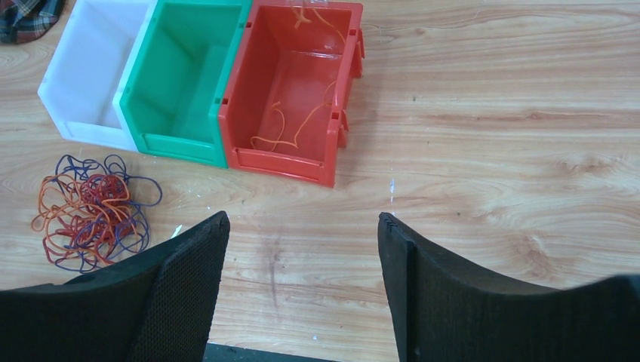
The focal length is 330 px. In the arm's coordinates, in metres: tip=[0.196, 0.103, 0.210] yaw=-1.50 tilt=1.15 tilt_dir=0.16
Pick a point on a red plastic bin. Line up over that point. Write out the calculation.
Red plastic bin: pixel (299, 62)
Going straight down, the gripper lands at: (350, 248)
Error right in the image ≈ -0.057 m
Error up in the image ≈ 0.228 m
Image right, in the arm's axes = (cos(yaw), sin(yaw)) = (cos(-1.50), sin(-1.50)) = (0.071, -0.997)
Image up, in the arm's axes = (-sin(yaw), cos(yaw)) = (0.997, 0.071)
Move = error right · image right + error up · image up = -0.057 · (0.071, -0.997) + 0.228 · (0.997, 0.071) = (0.223, 0.073) m
Goal = tip + move = (0.196, 0.103) + (0.223, 0.073) = (0.419, 0.176) m
Distance to move = √(0.223² + 0.073²) = 0.235 m
Lined up already (within 0.02 m)? 0.235 ≥ 0.02, so no
